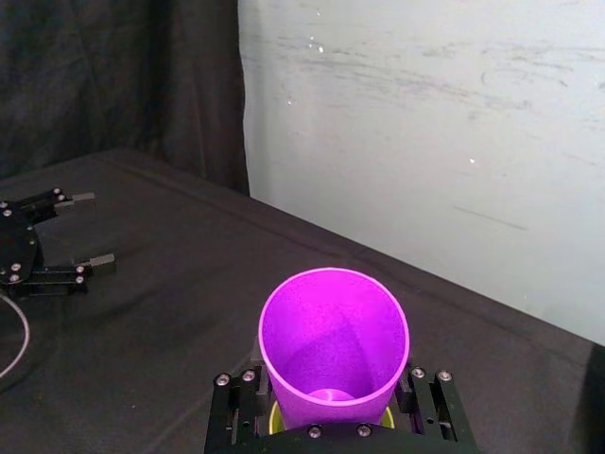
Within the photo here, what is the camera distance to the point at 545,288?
0.62 metres

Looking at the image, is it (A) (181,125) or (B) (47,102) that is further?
(A) (181,125)

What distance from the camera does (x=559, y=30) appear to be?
465mm

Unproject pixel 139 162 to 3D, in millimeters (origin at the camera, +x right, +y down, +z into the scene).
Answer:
(-318, -135, 707)

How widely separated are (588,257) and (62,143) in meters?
0.91

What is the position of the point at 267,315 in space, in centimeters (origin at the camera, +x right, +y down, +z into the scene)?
(-1.7, 3.5, 15.8)

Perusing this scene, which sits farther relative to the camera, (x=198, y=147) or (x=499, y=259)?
(x=198, y=147)

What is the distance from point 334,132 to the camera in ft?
2.50

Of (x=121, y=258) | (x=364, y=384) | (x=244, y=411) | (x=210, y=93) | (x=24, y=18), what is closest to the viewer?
(x=244, y=411)

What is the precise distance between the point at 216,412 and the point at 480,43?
1.923 ft

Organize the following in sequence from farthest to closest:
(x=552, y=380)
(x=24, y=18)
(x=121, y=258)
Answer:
(x=24, y=18)
(x=121, y=258)
(x=552, y=380)

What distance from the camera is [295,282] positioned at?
167mm

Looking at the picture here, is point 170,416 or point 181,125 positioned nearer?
point 170,416

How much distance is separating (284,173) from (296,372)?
0.76m

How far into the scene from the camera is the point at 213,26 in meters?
0.70

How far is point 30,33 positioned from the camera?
1.923 ft

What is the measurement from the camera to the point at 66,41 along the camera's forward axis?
24.35 inches

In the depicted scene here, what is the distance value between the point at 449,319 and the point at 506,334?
0.05 m

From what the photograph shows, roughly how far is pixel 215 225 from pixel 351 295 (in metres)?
0.38

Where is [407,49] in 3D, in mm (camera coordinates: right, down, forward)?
(164, -296, 596)

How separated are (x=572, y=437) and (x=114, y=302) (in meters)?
0.43

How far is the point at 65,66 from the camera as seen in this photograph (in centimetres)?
63.4

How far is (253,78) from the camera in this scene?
2.762ft
